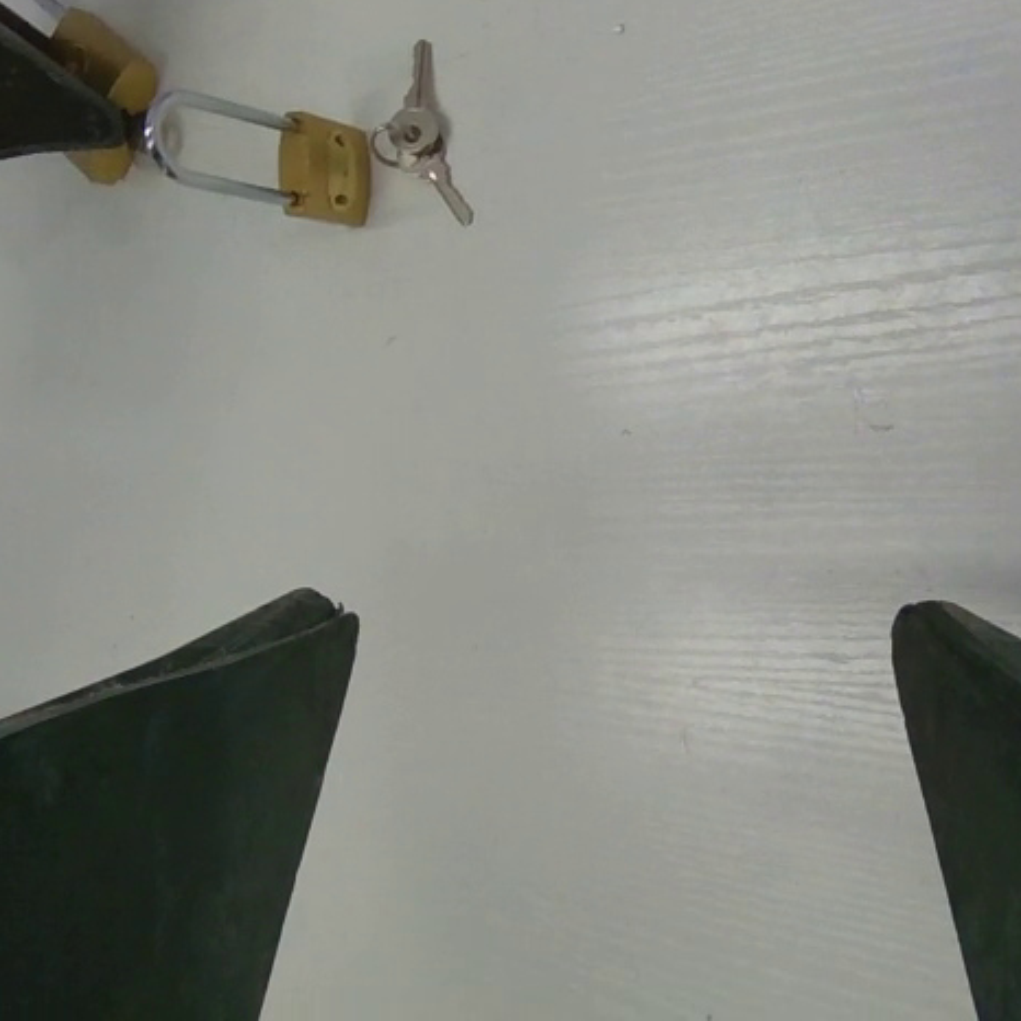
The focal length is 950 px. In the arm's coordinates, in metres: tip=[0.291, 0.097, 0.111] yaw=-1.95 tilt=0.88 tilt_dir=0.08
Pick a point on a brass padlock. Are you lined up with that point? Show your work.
Brass padlock: pixel (97, 55)
Where the gripper would land, going straight down: (816, 522)
Gap right in the picture: about -0.258 m
Gap up in the picture: about 0.149 m
Picture right, in the arm's axes = (cos(yaw), sin(yaw)) = (cos(-1.95), sin(-1.95)) = (-0.370, -0.929)
Picture up, in the arm's axes = (-sin(yaw), cos(yaw)) = (0.929, -0.370)
Move = gap right * picture right + gap up * picture up = -0.258 * (-0.370, -0.929) + 0.149 * (0.929, -0.370) = (0.234, 0.185) m
Target = tip + move = (0.291, 0.097) + (0.234, 0.185) = (0.525, 0.282) m
Length of the move = sqrt(0.234^2 + 0.185^2) = 0.298 m
Lined up (within 0.02 m)? 0.298 >= 0.02, so no
